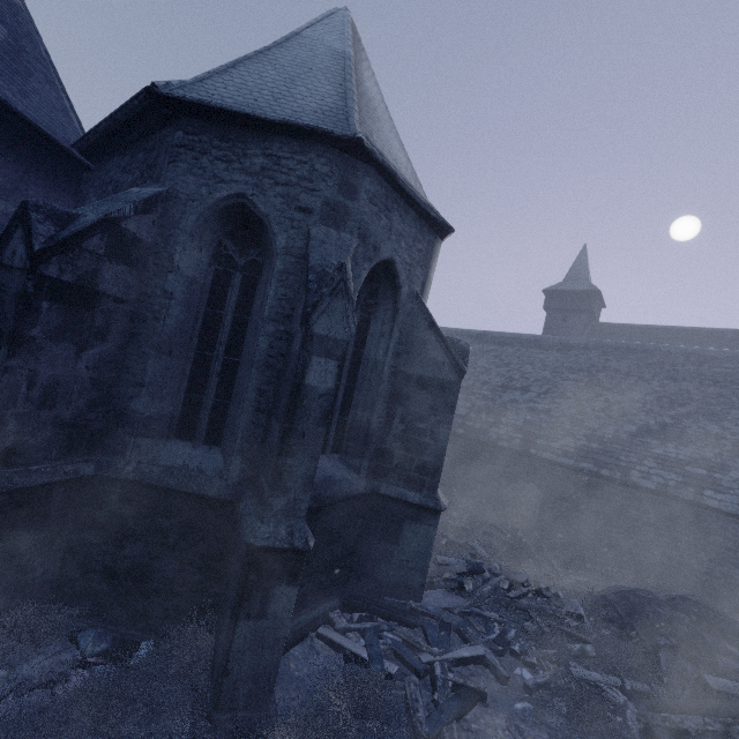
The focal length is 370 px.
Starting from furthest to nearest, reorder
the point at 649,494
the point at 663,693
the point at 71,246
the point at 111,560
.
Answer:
1. the point at 649,494
2. the point at 663,693
3. the point at 111,560
4. the point at 71,246

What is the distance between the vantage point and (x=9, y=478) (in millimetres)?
4047

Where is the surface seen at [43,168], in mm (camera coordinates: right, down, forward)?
(-6183, -3819, 7004)

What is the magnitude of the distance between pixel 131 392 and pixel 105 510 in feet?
5.15

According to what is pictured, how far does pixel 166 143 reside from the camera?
17.8 ft

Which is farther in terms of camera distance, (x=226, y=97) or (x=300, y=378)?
(x=226, y=97)

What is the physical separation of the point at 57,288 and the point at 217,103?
10.5ft

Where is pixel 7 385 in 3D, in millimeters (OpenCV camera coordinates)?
(-3850, 166, 3930)

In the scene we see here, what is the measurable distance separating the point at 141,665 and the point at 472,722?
4.37 m

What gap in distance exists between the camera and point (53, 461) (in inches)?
178

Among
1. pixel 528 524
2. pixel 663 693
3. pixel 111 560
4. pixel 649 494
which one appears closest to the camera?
pixel 111 560

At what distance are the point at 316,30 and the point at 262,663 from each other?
10.5 m

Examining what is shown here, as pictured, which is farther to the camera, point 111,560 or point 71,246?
point 111,560

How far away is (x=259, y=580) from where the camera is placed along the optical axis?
13.3 feet

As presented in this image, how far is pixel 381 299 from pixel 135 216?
391 cm

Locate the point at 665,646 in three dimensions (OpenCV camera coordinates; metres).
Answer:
(5.77, 5.39, 7.20)

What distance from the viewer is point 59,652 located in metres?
4.39

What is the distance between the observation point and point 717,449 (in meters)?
12.6

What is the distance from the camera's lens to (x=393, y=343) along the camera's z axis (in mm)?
6879

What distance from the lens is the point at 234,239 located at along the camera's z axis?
18.5 ft

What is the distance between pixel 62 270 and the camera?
13.8ft

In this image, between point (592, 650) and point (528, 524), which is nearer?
point (592, 650)

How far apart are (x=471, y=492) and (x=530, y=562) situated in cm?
495
